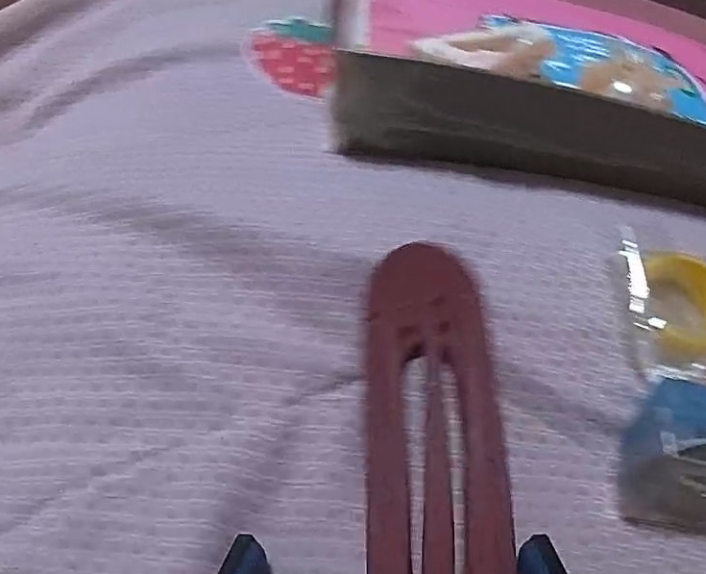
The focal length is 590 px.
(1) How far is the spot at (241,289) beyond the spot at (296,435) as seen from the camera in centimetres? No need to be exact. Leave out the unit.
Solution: 2
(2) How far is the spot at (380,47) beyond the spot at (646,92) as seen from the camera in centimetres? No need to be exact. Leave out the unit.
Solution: 4
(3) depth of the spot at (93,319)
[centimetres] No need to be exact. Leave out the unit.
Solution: 14
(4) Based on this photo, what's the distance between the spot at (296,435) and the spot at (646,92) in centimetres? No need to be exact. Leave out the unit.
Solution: 21
